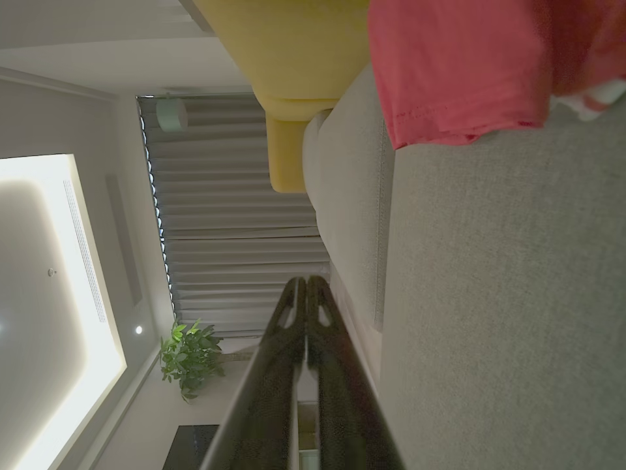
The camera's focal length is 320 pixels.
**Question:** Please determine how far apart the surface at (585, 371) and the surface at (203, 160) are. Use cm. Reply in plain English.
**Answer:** Best guess: 387 centimetres.

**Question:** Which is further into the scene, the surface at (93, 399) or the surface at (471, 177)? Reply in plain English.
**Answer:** The surface at (93, 399) is the more distant one.

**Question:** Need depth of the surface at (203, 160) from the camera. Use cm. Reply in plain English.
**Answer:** I'd estimate 364 centimetres.

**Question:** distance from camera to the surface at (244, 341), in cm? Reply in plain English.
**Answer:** Depth: 420 centimetres.

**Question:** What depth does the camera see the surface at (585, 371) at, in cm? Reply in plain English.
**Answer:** Depth: 12 centimetres.

